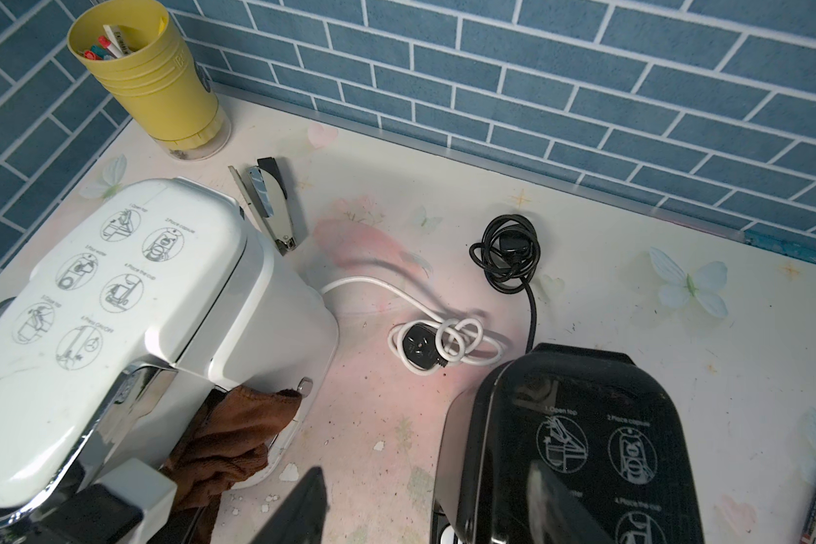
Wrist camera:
[request] What advance is still needed to bring the fingertips level with the white coffee machine at (164, 308)? Give it in millimetres.
[reply] ~100 mm
[request] The brown cloth at (220, 453) within 110 mm of the fingers' ends? (Y/N)
[reply] N
[request] left/right distance from the fingertips to the white coffee machine at (164, 308)
Give it in millimetres.
[reply] left 146 mm
